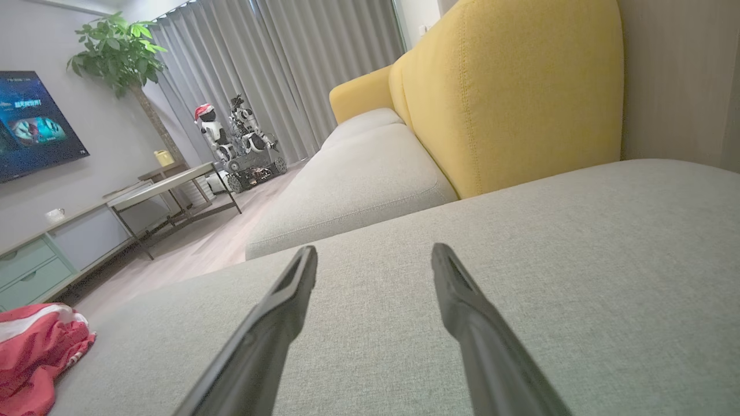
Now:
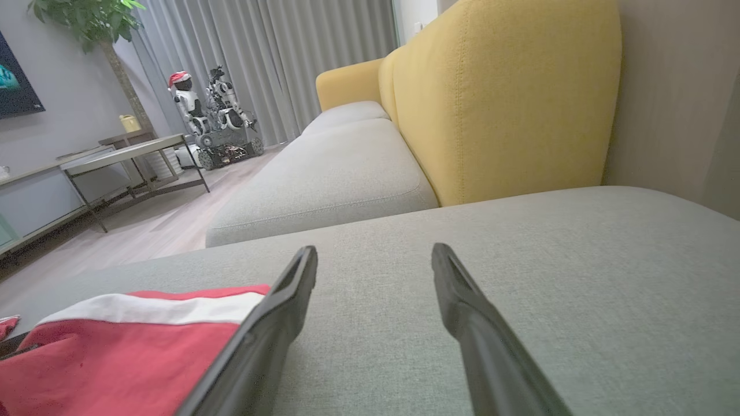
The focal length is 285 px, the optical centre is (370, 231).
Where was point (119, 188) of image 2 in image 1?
[160, 218]
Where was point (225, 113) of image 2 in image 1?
[248, 138]
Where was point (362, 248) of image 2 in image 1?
[386, 243]
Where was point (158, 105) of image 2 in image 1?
[187, 138]
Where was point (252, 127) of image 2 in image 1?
[274, 148]
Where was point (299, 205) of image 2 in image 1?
[326, 214]
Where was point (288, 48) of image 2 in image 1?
[300, 69]
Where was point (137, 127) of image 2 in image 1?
[171, 160]
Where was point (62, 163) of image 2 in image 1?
[109, 200]
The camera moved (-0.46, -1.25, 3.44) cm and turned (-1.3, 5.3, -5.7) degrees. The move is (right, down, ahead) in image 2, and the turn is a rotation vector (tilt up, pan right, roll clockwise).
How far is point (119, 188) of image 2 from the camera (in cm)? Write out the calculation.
In image 1: (160, 218)
Lens distortion: small
With the camera's turn undone = (160, 218) rotated by (1.3, -5.3, 5.7) degrees = (119, 186)
Disparity in y = 186 - 188 = -2 px, too small to triangulate
Depth by eye ≈ 238.8 cm
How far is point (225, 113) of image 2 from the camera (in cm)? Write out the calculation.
In image 1: (248, 138)
Lens distortion: small
With the camera's turn undone = (248, 138) rotated by (1.3, -5.3, 5.7) degrees = (225, 113)
Disparity in x = 225 - 225 = 0 px, too small to triangulate
Depth by eye ≈ 314.2 cm
